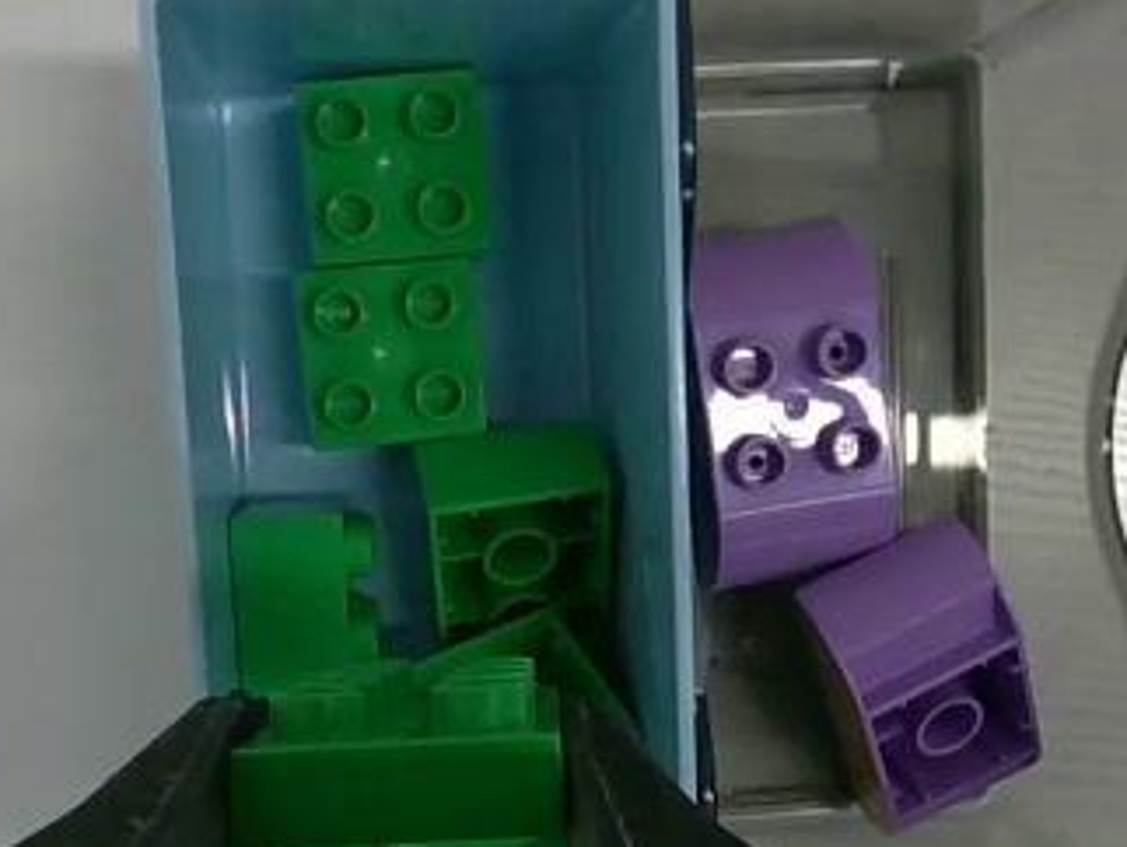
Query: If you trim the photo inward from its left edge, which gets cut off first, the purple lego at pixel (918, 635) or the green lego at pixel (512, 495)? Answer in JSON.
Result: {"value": "the green lego"}
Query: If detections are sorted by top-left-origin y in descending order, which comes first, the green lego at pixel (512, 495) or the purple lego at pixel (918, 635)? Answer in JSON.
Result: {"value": "the purple lego"}
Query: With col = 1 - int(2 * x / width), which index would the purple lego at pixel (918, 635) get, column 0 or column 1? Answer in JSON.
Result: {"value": "column 0"}
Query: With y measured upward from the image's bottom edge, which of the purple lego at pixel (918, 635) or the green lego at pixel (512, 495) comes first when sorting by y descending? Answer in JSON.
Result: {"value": "the green lego"}
